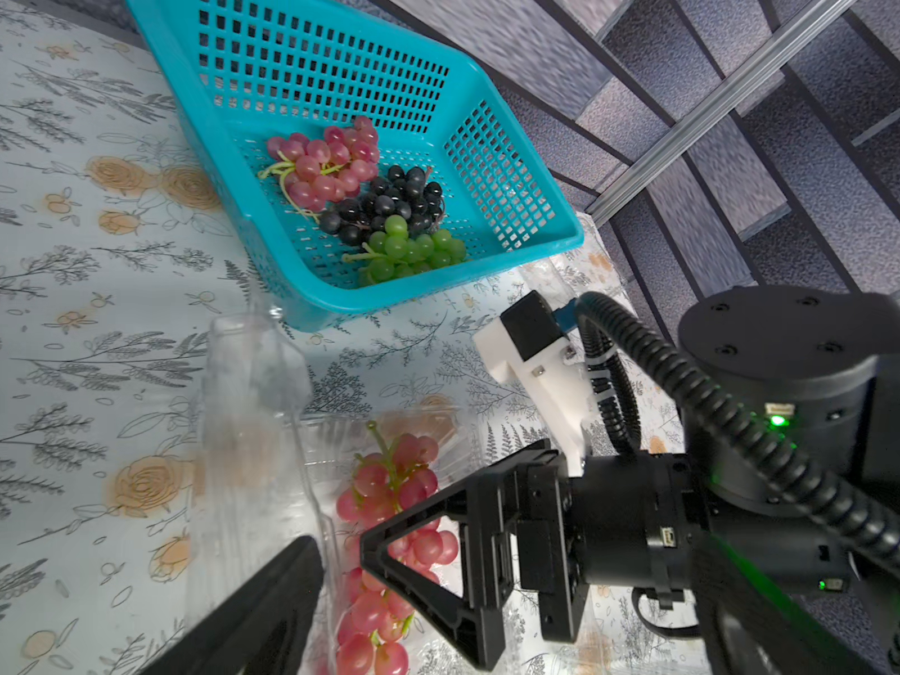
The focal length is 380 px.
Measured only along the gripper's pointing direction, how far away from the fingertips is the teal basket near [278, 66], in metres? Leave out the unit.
0.322
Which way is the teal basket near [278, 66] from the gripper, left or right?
left
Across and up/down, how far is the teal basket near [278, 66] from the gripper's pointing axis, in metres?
0.188 left, 0.133 up
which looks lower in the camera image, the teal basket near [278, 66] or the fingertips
the fingertips
